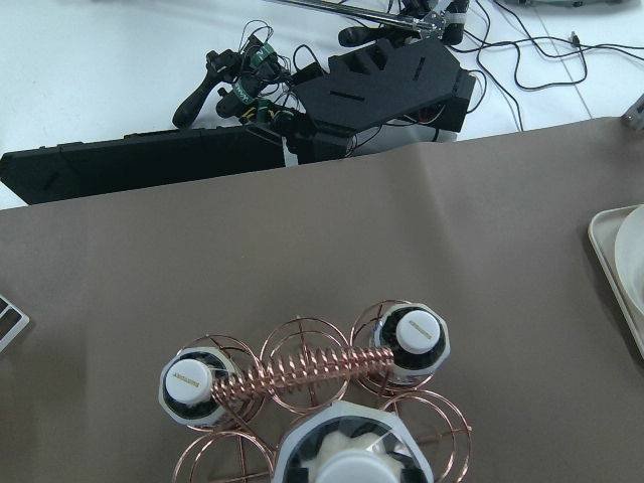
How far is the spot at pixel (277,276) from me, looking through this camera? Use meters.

I'd estimate 0.590 m.

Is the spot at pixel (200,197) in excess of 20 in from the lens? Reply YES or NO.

YES

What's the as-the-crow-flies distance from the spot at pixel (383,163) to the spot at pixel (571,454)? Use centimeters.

It comes to 41.4 cm.

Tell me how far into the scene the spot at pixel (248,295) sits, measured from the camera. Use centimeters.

58.0 cm, roughly.

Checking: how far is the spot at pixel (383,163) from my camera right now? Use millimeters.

Approximately 654 mm.

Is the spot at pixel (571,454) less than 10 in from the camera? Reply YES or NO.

NO

